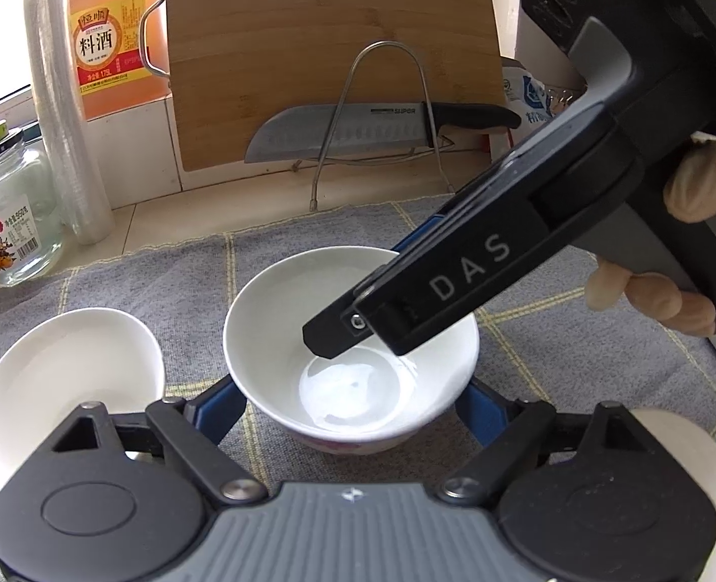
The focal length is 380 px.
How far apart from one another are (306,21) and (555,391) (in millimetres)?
344

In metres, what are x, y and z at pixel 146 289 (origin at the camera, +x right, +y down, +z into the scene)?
(-0.154, -0.001, 0.244)

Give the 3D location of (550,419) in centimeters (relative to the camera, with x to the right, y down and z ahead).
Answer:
(5.0, 3.4, 8.6)

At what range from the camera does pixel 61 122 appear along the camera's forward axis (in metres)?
0.227

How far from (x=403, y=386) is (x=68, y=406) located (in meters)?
0.174

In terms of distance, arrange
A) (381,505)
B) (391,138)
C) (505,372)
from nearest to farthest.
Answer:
(381,505) < (505,372) < (391,138)

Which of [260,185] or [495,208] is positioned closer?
[495,208]

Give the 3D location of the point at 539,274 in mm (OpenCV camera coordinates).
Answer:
(142, -12, 271)

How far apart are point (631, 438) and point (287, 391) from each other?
137 millimetres

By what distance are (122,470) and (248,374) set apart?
91mm

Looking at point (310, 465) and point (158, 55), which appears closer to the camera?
point (310, 465)

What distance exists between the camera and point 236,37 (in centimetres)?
25.4

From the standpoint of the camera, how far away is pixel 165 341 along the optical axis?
209 mm

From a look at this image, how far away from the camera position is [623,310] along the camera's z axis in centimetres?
24.0

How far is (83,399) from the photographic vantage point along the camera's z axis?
0.505ft

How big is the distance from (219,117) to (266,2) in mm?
115

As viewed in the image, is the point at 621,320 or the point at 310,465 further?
the point at 621,320

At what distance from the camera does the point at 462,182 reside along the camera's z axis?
38.9 cm

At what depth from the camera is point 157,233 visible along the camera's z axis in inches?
12.15

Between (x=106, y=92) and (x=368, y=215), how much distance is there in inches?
11.64

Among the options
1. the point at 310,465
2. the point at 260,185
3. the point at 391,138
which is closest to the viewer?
the point at 310,465

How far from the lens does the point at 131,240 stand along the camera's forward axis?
302 millimetres

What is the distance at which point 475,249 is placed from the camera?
0.225 feet
